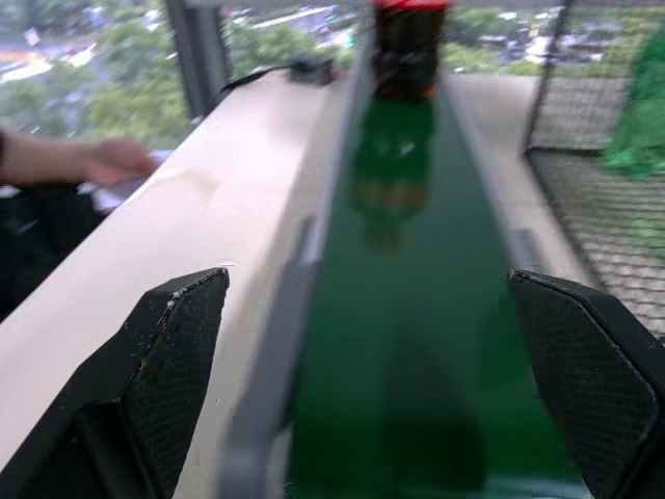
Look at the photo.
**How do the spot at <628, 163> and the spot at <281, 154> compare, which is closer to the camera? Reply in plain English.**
In this photo, of the spot at <628, 163> and the spot at <281, 154>, the one closer to the camera is the spot at <628, 163>.

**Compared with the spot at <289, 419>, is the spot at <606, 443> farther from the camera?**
no

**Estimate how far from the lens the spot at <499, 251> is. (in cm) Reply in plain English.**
Measured from the camera, the spot at <499, 251> is 16.2 centimeters away.

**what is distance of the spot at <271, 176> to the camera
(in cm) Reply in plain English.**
The distance between the lens and the spot at <271, 176> is 35.2 centimeters.

